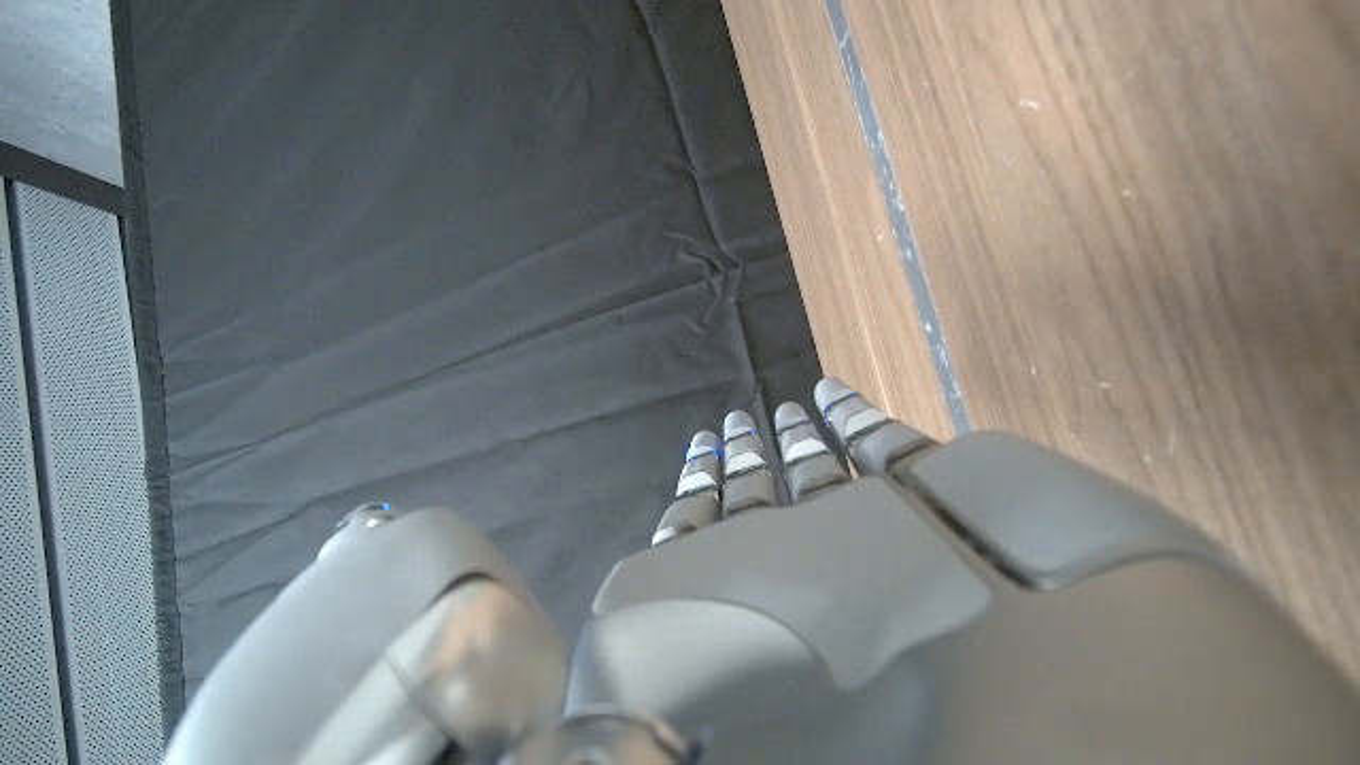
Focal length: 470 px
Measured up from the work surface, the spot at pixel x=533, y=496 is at 34 centimetres.
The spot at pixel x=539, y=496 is 34 centimetres above the work surface.
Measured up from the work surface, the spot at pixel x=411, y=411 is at 47 centimetres.
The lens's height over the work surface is 12 centimetres.
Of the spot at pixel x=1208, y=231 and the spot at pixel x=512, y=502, the spot at pixel x=512, y=502 is higher.
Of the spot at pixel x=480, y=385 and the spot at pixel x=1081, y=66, the spot at pixel x=1081, y=66 is lower.
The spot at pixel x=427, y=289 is 43 centimetres above the work surface.
